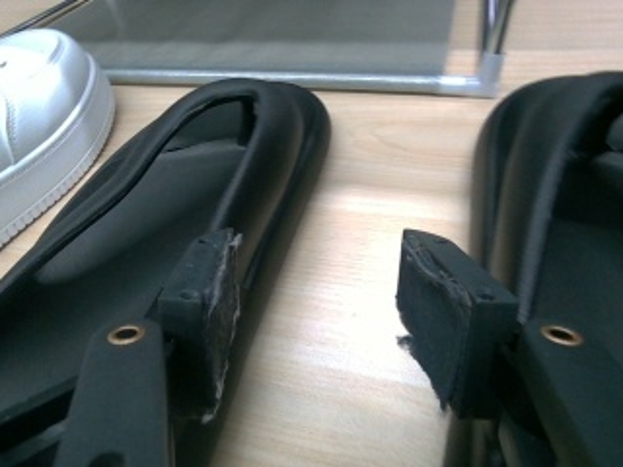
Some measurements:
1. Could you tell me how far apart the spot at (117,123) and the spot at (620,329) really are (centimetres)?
The 3D distance between the spot at (117,123) and the spot at (620,329) comes to 29.7 centimetres.
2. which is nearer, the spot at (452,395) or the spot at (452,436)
Comparing how far the spot at (452,395) and the spot at (452,436) are from the camera, the nearer is the spot at (452,395).
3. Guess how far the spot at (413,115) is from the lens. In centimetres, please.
From the lens, the spot at (413,115) is about 26.1 centimetres away.
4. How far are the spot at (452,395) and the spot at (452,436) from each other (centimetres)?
In the real scene, the spot at (452,395) and the spot at (452,436) are separated by 5.7 centimetres, point to point.
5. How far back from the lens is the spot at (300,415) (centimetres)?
Relative to the camera, the spot at (300,415) sits at a depth of 14.1 centimetres.
